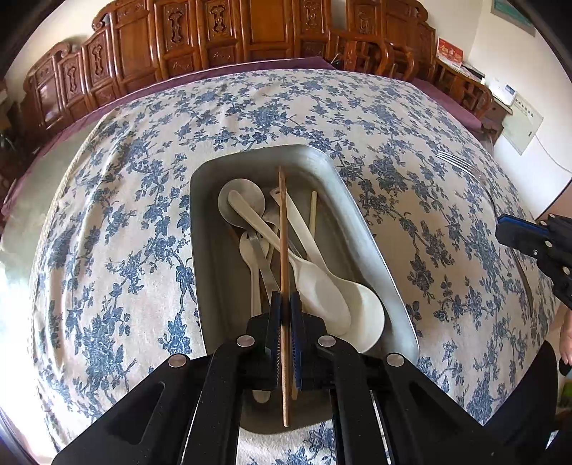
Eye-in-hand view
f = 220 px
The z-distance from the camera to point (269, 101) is 0.345 metres.
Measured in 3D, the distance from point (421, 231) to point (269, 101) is 0.337 metres.
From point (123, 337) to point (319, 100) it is 0.466 metres.
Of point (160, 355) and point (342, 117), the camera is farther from point (342, 117).
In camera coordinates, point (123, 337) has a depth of 0.148 metres.
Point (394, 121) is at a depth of 0.337 metres.
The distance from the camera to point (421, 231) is 0.214 metres.
